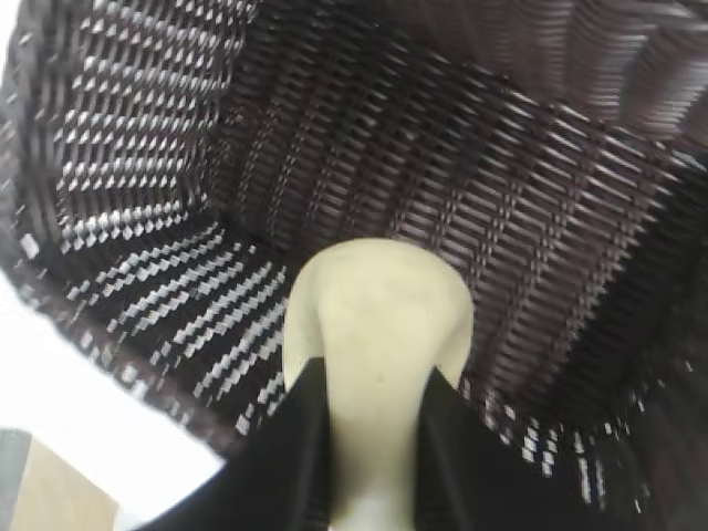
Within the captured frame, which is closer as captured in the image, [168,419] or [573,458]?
[168,419]

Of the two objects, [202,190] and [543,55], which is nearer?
[543,55]

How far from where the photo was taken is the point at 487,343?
0.780 feet

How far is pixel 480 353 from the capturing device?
0.783ft

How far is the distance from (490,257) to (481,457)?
0.532 feet

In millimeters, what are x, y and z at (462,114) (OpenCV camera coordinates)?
(43, -57, 232)

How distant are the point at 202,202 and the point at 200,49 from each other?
69 mm

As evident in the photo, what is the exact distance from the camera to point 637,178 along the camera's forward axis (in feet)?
0.708

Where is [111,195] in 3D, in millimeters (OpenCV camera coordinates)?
(-105, -25, 244)

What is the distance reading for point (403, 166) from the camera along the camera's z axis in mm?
241

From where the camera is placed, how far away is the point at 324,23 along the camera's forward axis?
0.244 metres

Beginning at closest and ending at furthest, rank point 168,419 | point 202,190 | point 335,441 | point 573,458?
point 335,441
point 168,419
point 573,458
point 202,190

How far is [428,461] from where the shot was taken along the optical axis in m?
0.086

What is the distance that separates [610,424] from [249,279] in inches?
6.44

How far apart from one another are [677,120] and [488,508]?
0.192 metres

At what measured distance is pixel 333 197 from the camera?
0.252 m

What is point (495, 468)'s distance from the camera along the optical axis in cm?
7.6

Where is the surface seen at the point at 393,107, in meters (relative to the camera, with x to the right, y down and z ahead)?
(0.015, -0.061, 0.240)

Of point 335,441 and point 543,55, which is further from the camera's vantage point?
point 543,55

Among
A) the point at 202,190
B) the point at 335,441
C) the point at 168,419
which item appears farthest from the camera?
the point at 202,190

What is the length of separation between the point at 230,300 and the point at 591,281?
5.90 inches

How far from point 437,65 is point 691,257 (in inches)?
4.80

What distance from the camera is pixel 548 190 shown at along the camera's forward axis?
226 millimetres
